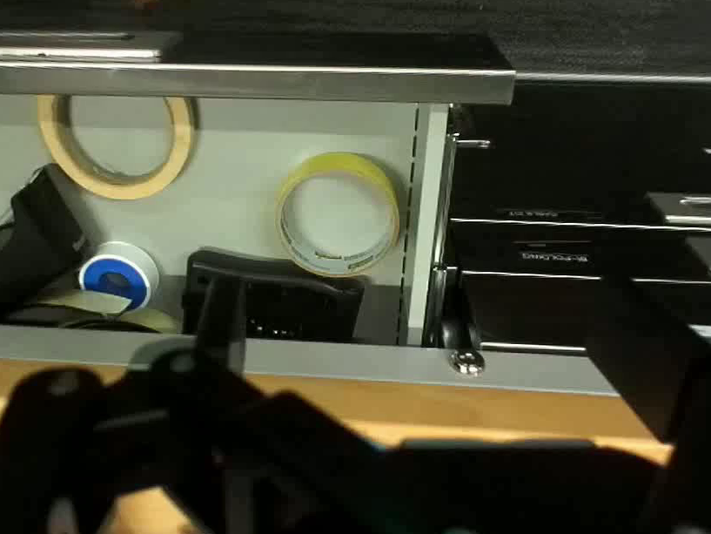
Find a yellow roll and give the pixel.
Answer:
(385,189)

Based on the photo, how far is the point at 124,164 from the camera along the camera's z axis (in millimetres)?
448

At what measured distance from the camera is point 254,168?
1.482 ft

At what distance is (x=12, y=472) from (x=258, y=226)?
39.9 cm

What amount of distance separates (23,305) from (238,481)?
0.456 meters

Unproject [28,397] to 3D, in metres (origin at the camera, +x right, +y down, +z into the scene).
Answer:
(-0.052, 0.021, 0.098)

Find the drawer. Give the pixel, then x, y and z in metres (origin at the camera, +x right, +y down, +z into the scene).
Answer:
(232,181), at (-0.089, -0.062, 0.457)

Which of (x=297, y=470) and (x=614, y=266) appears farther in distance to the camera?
(x=614, y=266)

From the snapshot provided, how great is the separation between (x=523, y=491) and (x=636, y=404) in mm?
69

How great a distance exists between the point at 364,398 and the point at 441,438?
2.05 inches

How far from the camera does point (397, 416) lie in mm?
381

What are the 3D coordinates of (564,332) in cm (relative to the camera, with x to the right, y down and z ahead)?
(14.1, 4.5, 44.7)

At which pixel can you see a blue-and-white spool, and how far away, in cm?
(141, 268), 48.1 cm

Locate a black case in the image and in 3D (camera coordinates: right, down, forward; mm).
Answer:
(302, 307), at (-41, 31, 484)

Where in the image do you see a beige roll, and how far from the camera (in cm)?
(119,188), 44.5 cm

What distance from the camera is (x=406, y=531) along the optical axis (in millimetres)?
69

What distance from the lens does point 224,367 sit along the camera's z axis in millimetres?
113

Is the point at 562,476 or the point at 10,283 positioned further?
the point at 10,283

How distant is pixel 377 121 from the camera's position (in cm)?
43.1

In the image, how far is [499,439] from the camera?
1.210ft

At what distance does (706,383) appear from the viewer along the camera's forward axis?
0.110 metres

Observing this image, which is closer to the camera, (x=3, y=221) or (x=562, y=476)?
(x=562, y=476)
